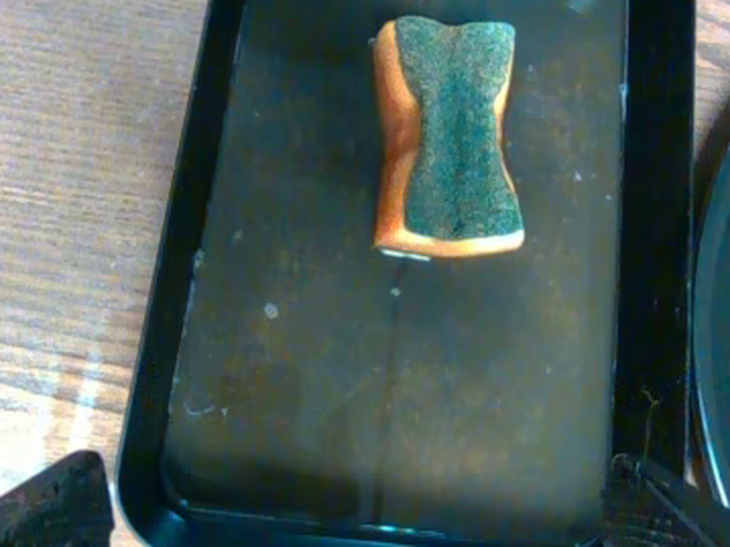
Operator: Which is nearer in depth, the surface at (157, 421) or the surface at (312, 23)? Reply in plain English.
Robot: The surface at (157, 421) is closer.
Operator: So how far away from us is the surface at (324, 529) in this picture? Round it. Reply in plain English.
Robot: Approximately 24 cm.
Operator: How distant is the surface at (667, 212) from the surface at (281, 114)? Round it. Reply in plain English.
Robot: It's about 16 cm.
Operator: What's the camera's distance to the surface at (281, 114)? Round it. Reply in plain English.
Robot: The depth is 26 cm.
